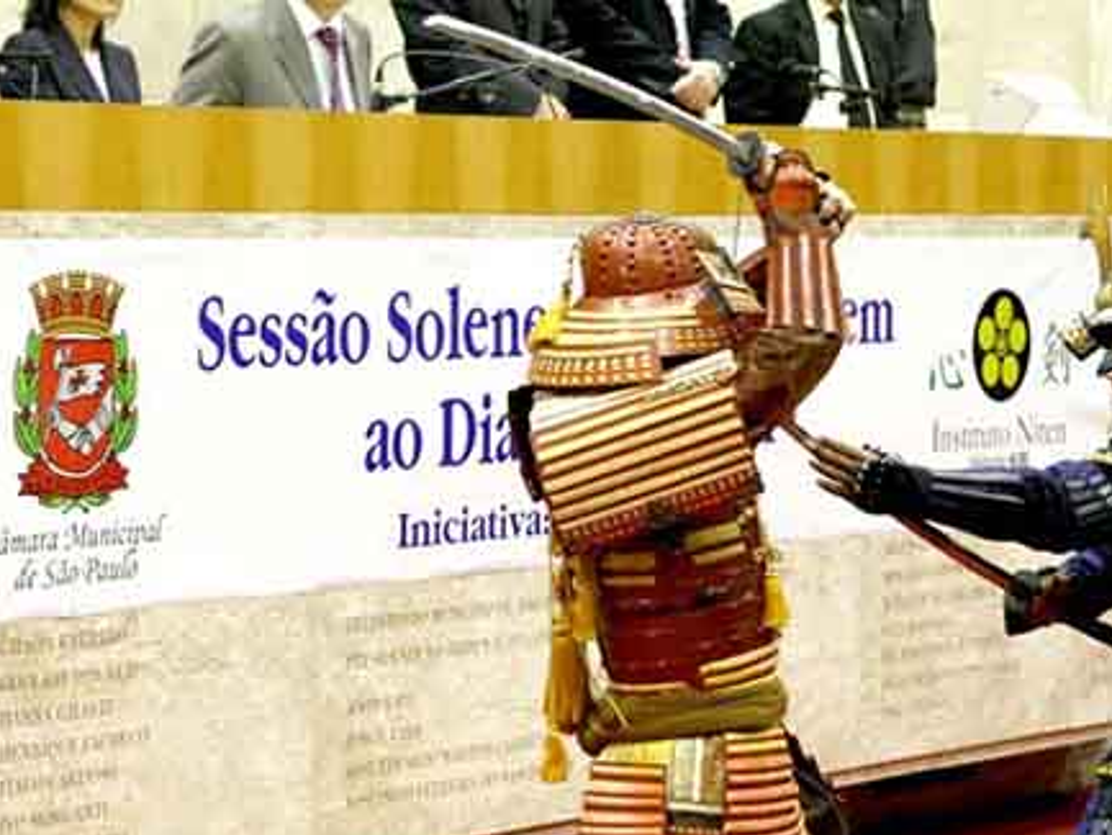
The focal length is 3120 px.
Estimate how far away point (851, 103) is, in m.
10.992
